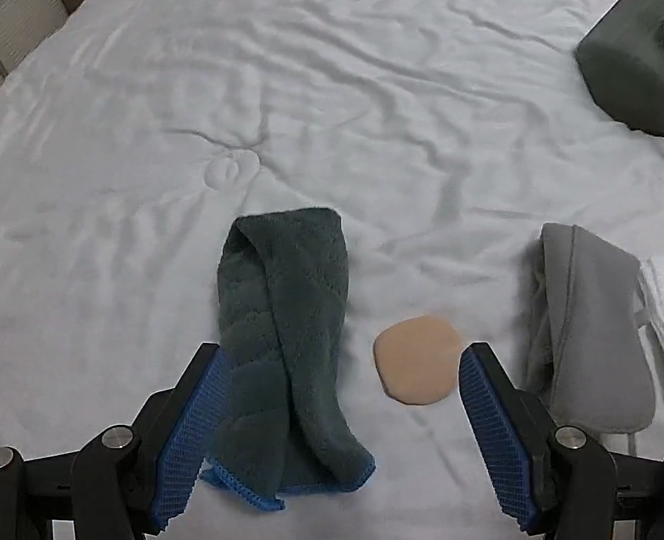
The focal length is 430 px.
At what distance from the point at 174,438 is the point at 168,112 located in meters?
0.325

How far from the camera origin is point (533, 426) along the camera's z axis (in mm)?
79

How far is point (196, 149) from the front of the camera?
12.13 inches

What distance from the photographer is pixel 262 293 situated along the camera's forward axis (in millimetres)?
219

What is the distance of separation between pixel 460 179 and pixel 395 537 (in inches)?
8.52

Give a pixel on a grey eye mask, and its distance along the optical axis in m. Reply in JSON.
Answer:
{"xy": [590, 329], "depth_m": 0.178}

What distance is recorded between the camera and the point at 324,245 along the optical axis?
0.744 ft

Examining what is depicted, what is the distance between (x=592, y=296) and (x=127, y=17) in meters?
0.607

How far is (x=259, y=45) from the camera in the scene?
0.375m

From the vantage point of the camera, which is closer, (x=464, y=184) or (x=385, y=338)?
(x=385, y=338)

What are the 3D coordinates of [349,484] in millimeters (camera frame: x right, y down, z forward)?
(8, 98, 182)

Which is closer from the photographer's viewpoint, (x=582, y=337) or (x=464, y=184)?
(x=582, y=337)

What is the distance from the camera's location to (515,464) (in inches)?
2.88

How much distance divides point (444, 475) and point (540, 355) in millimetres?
77

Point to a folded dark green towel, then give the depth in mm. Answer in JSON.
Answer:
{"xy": [285, 343], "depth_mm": 202}

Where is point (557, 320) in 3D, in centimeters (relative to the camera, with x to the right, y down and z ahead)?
(10.9, 2.6, 19.0)

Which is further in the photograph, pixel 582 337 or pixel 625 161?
pixel 625 161

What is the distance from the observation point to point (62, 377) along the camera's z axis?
0.226m

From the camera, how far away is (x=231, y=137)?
1.019 ft
